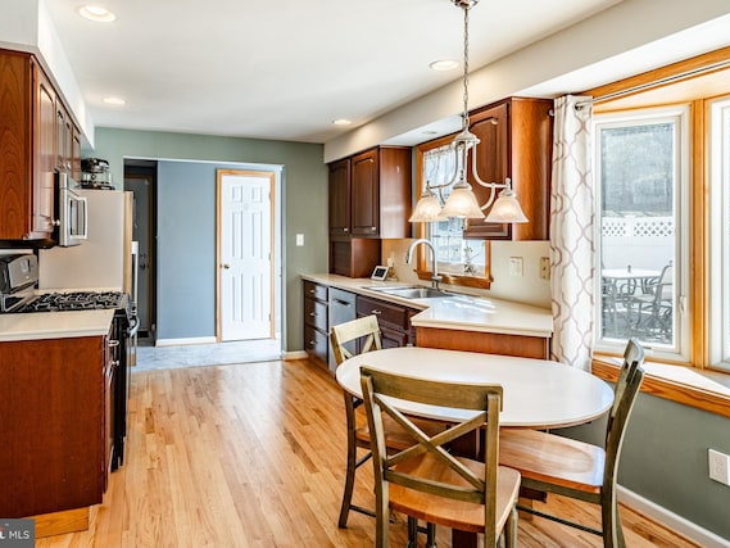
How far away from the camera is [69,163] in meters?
3.39

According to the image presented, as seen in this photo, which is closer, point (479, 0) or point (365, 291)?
point (479, 0)

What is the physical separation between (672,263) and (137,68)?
10.5 feet

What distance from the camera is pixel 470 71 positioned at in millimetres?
3122

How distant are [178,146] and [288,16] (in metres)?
2.92

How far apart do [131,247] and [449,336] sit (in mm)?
2781

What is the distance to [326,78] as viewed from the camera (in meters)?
3.29

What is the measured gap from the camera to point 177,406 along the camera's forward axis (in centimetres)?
395

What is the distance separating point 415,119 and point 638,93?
63.9 inches

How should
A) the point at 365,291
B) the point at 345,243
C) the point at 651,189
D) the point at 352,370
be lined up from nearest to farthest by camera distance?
the point at 352,370
the point at 651,189
the point at 365,291
the point at 345,243

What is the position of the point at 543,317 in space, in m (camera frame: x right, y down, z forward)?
(0.98, 0.24, 2.86)

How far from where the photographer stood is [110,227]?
12.6ft

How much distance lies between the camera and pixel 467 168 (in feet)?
10.7

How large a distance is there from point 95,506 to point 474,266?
2.81 meters

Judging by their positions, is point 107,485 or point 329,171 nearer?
point 107,485

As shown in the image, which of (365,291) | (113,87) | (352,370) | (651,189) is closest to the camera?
(352,370)

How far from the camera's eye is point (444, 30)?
2515 mm

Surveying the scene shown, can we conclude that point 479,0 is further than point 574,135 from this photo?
No

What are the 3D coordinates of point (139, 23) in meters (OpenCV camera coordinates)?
(-1.09, -1.21, 2.46)

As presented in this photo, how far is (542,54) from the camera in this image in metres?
2.61

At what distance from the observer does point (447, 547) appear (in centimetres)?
215

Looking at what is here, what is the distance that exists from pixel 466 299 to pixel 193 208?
3.97 meters

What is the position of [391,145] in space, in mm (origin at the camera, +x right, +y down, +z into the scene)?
(235, -1122, 4501)
